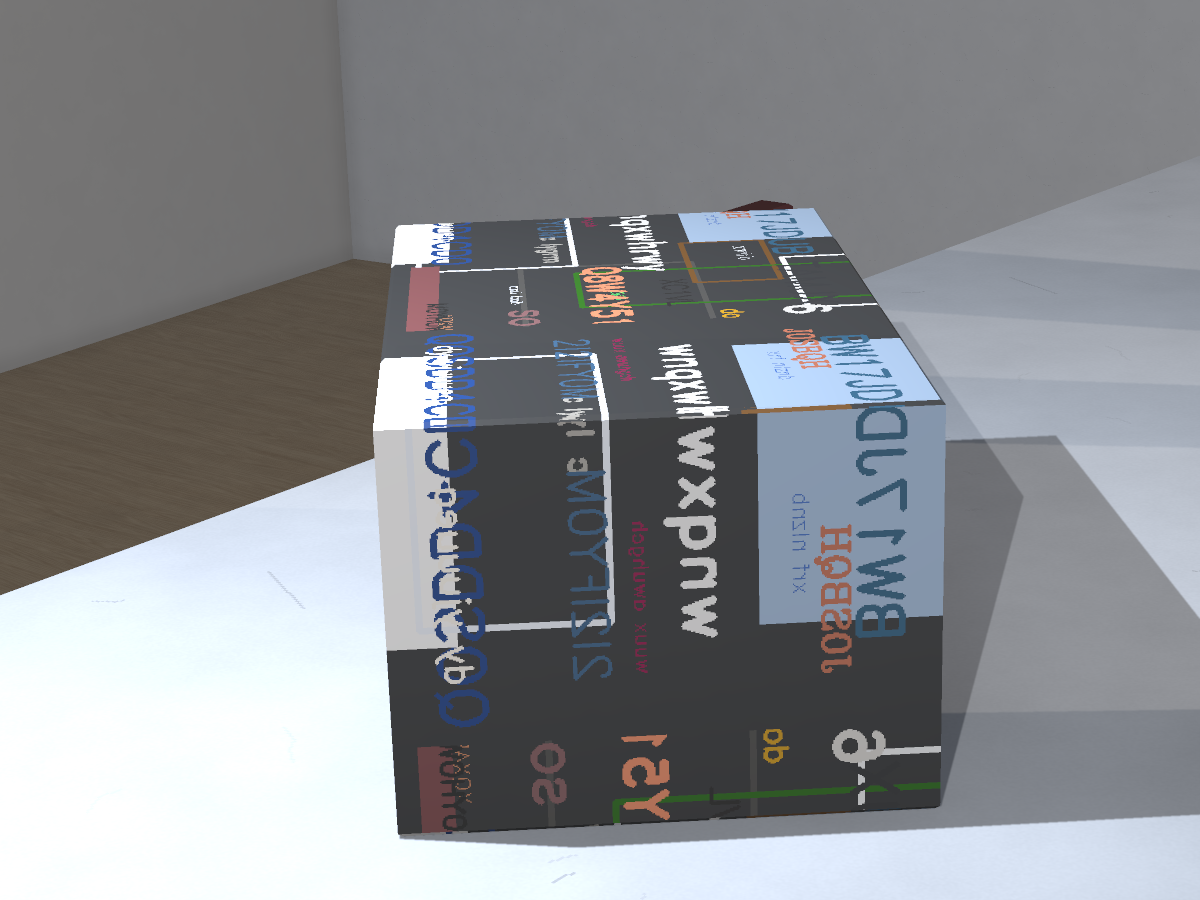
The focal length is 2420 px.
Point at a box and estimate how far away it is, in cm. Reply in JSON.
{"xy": [654, 526], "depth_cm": 39.9}
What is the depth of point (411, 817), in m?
0.413
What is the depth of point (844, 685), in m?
0.410
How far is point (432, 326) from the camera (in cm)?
45.0
